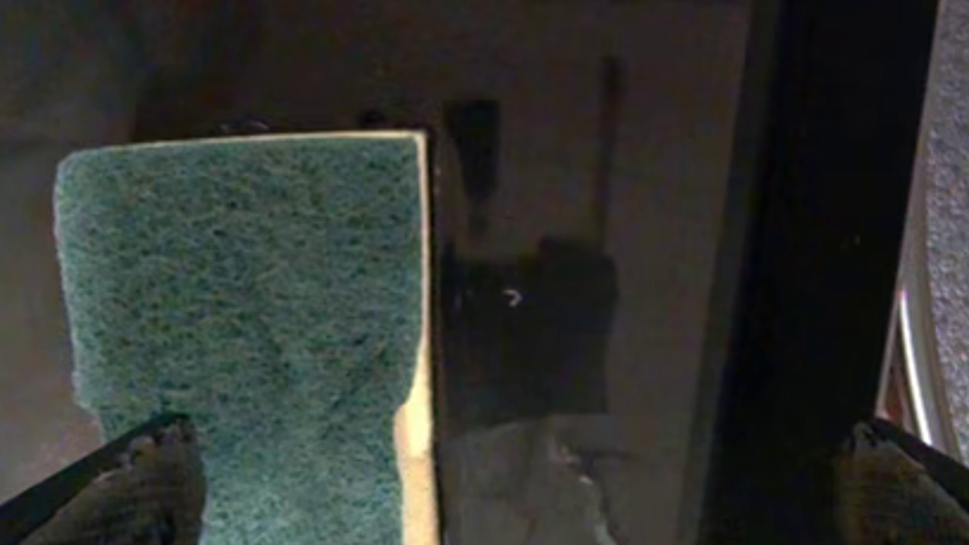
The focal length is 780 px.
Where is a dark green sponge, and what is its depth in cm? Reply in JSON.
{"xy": [239, 243], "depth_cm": 11.3}
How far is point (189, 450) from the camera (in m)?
0.092
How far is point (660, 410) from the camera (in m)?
0.165
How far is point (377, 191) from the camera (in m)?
0.115
